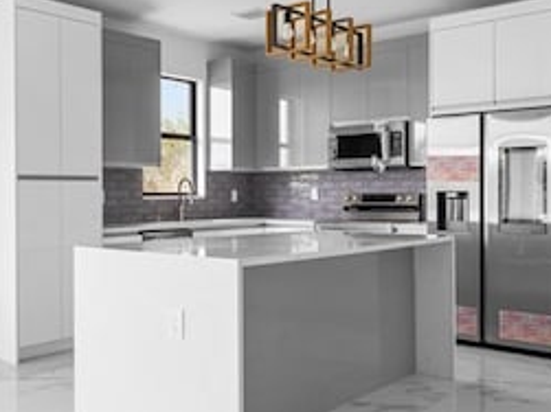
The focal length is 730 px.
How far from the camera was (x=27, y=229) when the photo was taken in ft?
14.8

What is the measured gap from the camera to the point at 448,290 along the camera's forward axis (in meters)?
4.50

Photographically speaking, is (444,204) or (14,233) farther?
(444,204)

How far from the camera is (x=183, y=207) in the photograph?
6698 millimetres

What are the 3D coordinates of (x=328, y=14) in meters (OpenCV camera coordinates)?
(0.23, -0.91, 3.60)

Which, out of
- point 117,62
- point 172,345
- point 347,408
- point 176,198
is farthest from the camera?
point 176,198

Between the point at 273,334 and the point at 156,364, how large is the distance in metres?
0.61

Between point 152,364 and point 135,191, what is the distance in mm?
3431

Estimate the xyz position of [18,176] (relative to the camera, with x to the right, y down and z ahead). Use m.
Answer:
(-1.62, -0.19, 4.44)

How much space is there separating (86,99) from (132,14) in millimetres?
1212

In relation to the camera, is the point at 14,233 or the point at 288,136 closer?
the point at 14,233

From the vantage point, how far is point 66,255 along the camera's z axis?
15.7 ft

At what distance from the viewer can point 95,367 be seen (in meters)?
3.19

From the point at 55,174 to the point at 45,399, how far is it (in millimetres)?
1594

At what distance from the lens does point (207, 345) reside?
2.79 metres

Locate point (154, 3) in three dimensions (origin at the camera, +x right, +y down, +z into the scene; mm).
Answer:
(-924, -1547, 5503)

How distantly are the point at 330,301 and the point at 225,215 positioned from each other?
11.8ft

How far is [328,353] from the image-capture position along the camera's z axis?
3738 mm

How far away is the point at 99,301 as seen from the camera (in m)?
3.14

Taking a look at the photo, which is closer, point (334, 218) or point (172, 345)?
point (172, 345)

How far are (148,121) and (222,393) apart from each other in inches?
131

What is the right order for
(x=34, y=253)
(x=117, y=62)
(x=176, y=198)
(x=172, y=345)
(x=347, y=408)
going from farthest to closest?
(x=176, y=198) > (x=117, y=62) > (x=34, y=253) > (x=347, y=408) > (x=172, y=345)

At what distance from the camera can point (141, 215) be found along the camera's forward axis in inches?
249
